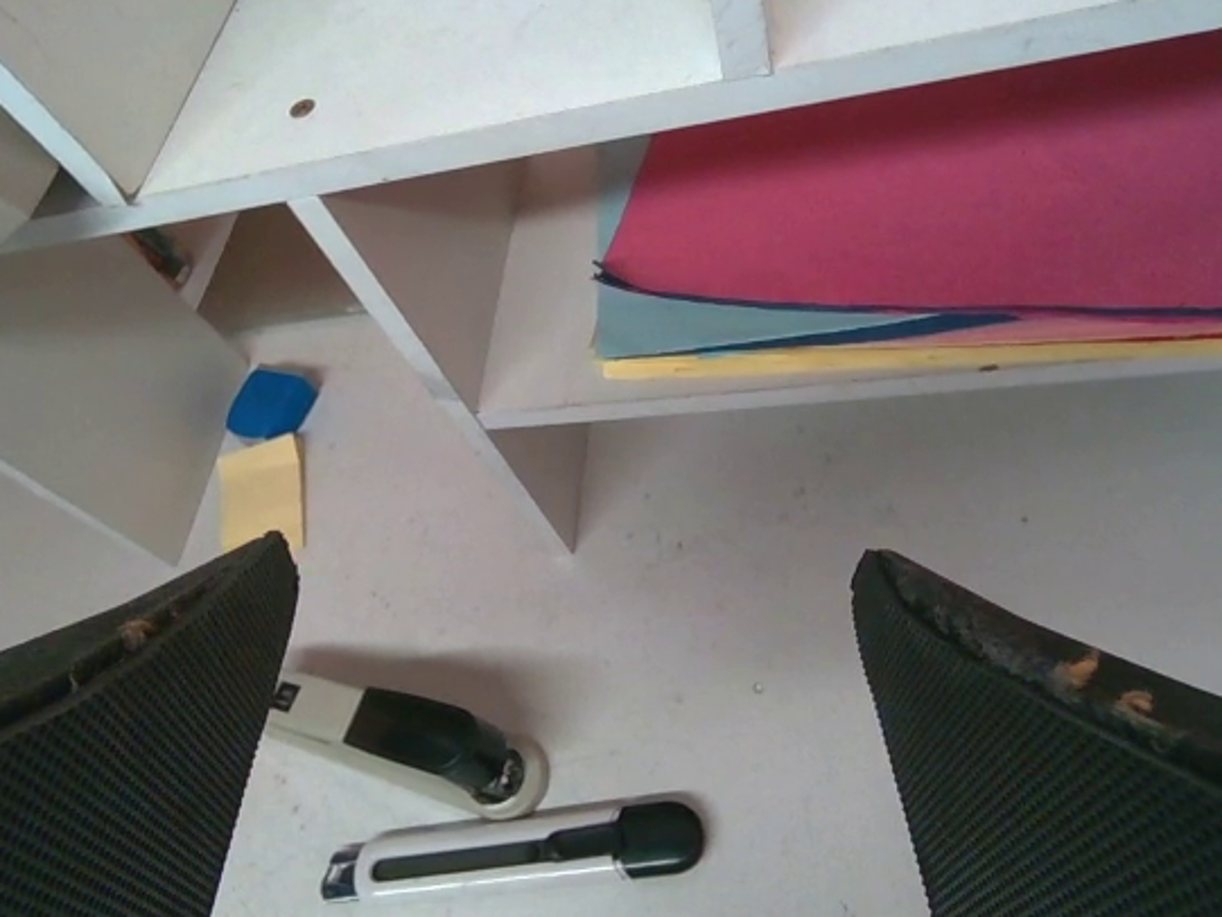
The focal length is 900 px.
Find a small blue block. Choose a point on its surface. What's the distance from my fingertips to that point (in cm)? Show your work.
Where the fingertips would meet: pixel (573, 563), depth ≈ 14.9 cm
Small blue block: pixel (272, 405), depth ≈ 54.0 cm
Forward = object depth - fingertip depth = 54.0 - 14.9 = 39.1 cm
Right of the fingertips ≈ -18.6 cm
Down from the fingertips ≈ -5.0 cm
Straight-line distance = √(forward² + right² + down²) = √(39.1² + (-18.6)² + (-5.0)²) = 43.6 cm
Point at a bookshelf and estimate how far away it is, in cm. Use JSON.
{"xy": [412, 77], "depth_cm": 24.8}
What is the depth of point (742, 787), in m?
0.362
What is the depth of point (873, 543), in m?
0.399
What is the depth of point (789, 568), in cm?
40.5
